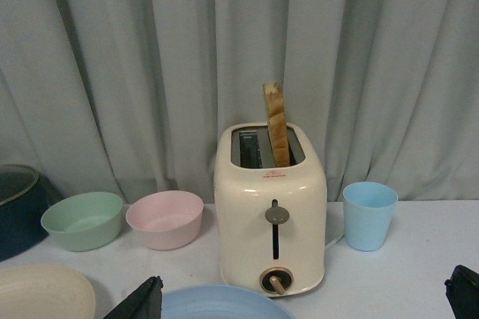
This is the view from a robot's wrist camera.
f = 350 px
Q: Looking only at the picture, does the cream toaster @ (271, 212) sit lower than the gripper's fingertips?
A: no
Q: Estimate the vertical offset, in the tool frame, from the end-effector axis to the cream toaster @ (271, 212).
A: down: 12.1 centimetres
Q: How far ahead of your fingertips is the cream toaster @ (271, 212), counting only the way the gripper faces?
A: around 22.8 centimetres
